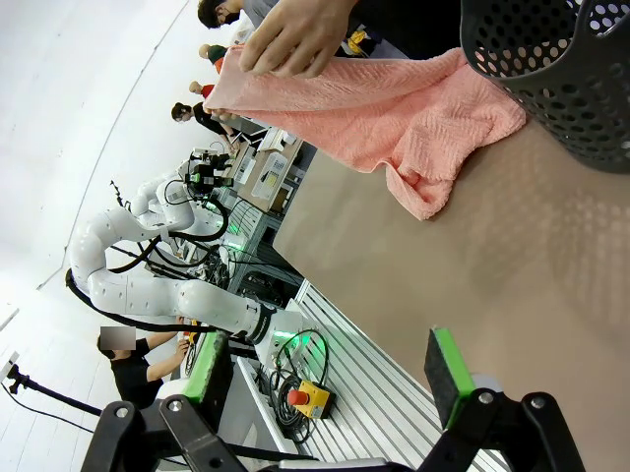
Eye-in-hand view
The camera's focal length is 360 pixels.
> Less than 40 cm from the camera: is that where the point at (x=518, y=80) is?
yes
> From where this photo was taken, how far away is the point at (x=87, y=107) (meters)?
about 3.346 m
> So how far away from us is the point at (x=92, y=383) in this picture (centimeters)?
about 280.3 cm
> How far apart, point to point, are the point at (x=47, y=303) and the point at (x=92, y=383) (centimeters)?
about 122.5 cm
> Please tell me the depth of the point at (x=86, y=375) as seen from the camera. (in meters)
about 2.835 m
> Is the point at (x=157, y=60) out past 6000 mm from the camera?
no
